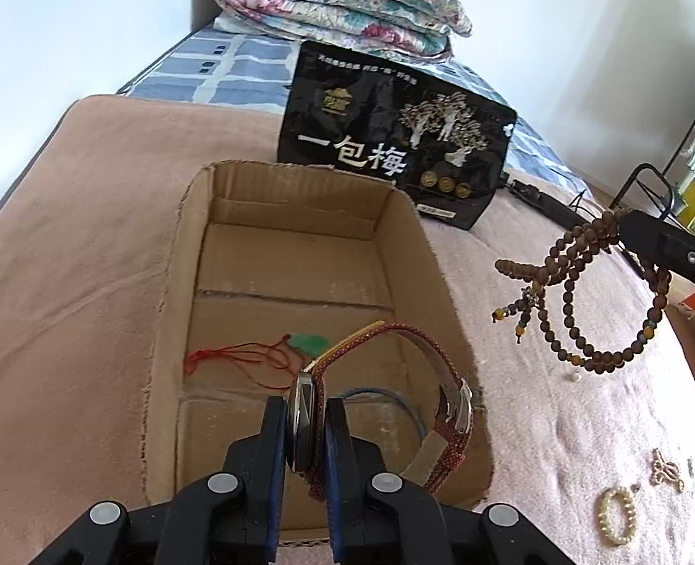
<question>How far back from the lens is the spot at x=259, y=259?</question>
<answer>The spot at x=259, y=259 sits about 298 mm away.</answer>
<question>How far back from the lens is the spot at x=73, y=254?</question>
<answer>The spot at x=73, y=254 sits about 250 mm away.</answer>
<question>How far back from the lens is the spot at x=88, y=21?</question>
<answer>The spot at x=88, y=21 sits about 336 mm away.</answer>
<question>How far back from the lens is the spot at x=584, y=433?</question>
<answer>The spot at x=584, y=433 sits about 283 mm away.</answer>
